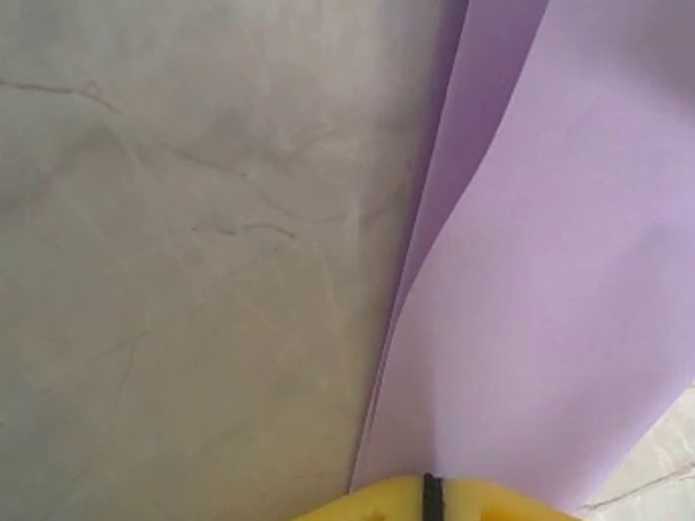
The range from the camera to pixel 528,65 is 8.0 cm.
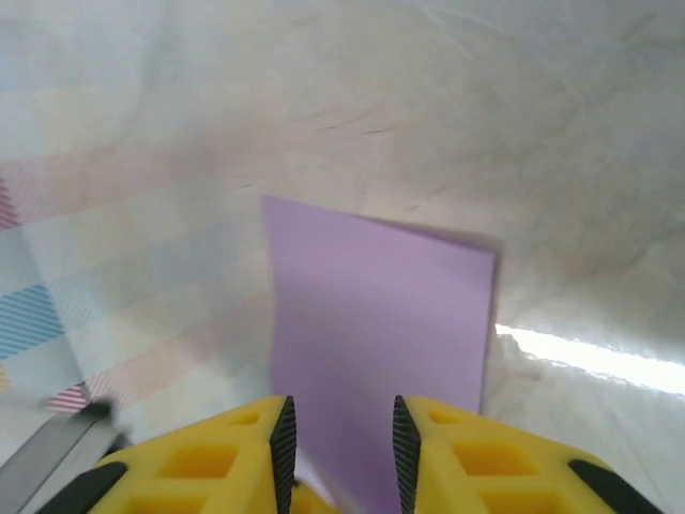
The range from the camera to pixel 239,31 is 14.6 cm.
